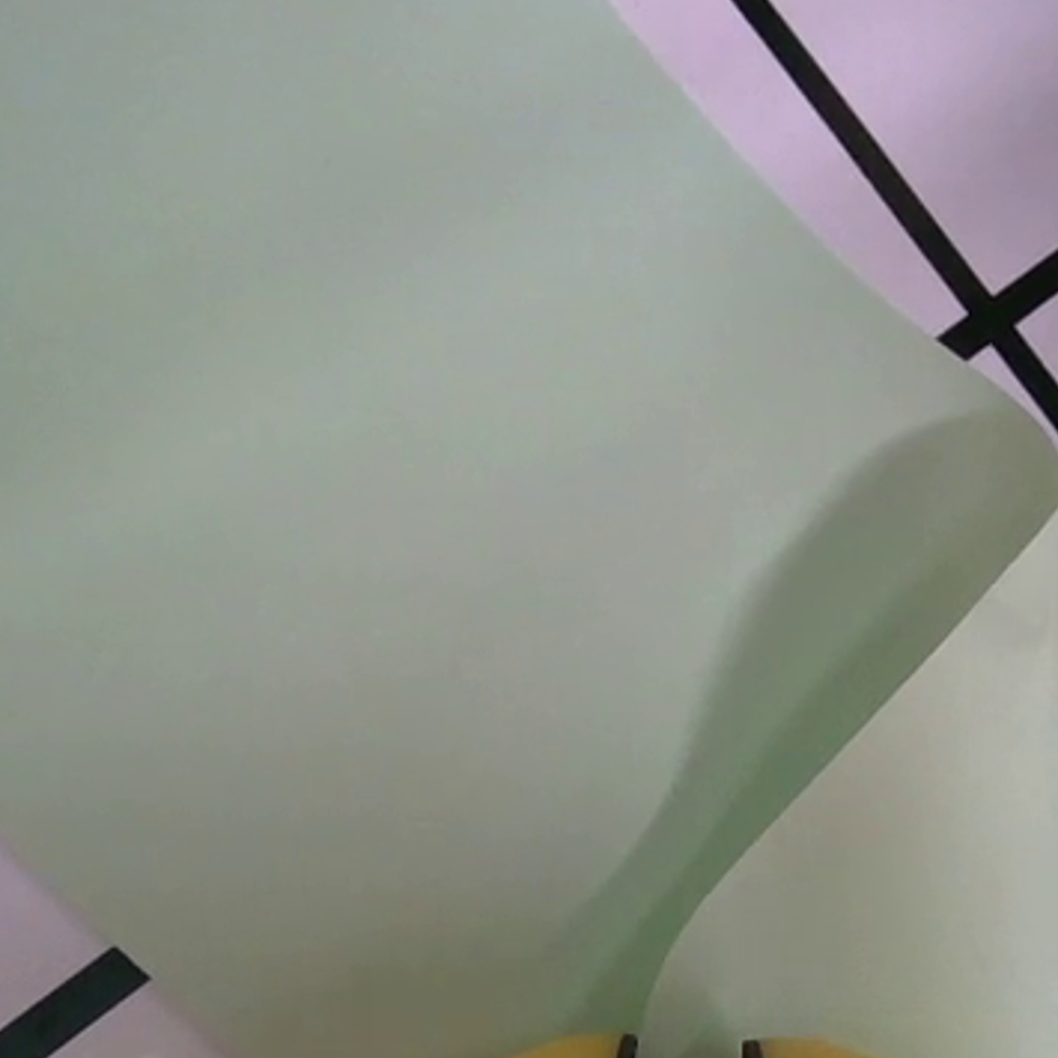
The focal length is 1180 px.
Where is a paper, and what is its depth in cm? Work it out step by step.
Position in the image: (320, 454)
Endpoints: (209, 1030), (910, 328)
Size in pixels = sqrt((910 - 209)**2 + (1030 - 328)**2) = 992 px
Real size ~ 9.5 cm
Depth = focal length * real size / size in pixels = 1180 * 9.5 / 992 = 11.3 cm
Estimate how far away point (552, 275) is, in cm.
11.5
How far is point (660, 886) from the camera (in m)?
0.11
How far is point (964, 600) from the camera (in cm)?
12.1
